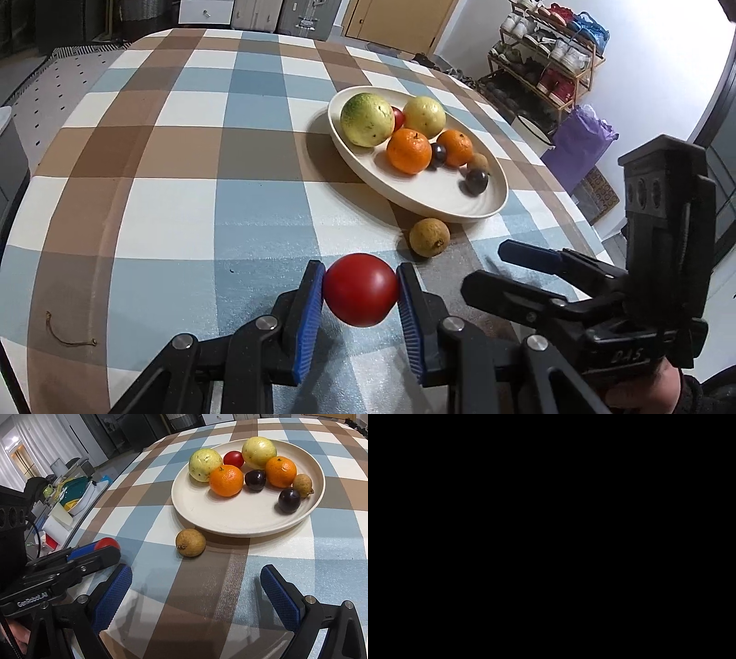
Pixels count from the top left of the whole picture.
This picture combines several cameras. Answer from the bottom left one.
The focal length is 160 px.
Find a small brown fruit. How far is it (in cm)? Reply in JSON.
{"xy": [190, 542], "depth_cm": 14.5}
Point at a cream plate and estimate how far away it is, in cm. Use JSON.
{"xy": [240, 521], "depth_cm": 16.6}
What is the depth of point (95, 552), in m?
0.124
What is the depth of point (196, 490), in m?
0.225
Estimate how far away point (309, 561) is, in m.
0.114
